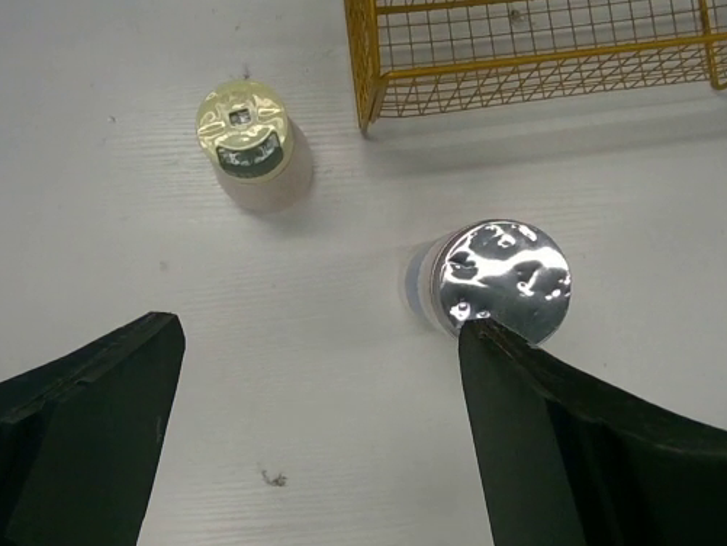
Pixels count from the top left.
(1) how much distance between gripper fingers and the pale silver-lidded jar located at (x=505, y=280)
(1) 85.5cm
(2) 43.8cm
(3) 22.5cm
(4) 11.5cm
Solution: 4
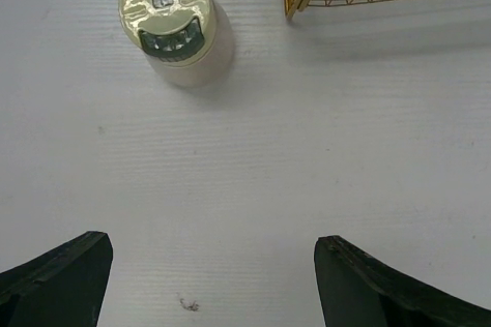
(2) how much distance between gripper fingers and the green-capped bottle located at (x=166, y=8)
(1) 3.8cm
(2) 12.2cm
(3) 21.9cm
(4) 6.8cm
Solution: 2
